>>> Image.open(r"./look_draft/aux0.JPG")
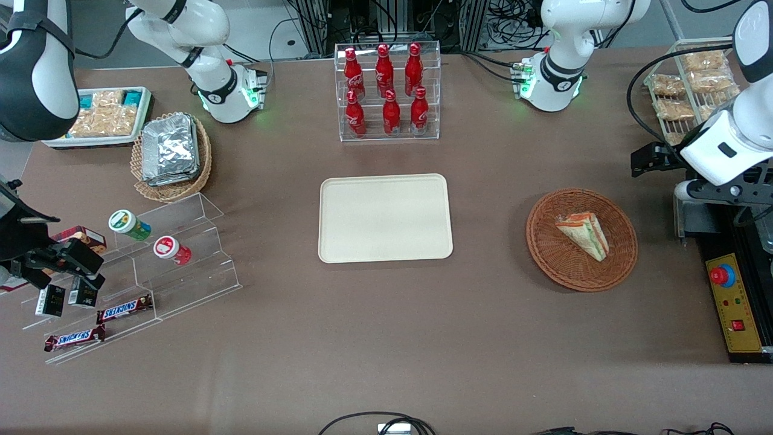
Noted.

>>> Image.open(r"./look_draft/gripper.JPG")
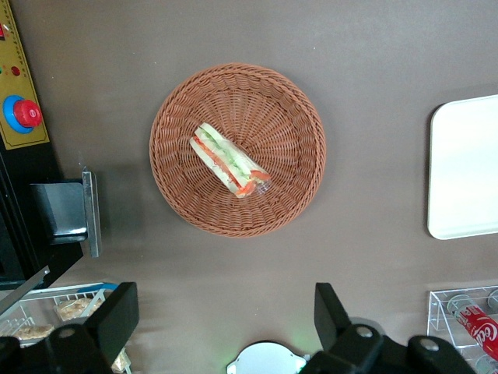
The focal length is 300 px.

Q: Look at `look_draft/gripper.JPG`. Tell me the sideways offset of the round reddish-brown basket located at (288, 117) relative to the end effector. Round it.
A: Right 3 in.
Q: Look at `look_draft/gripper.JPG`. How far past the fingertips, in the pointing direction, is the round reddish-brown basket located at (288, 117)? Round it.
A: 15 in.
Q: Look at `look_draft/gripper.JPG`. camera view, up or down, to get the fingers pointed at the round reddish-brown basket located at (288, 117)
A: Up.
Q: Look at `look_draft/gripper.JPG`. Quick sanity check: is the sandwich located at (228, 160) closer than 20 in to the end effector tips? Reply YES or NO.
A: YES.
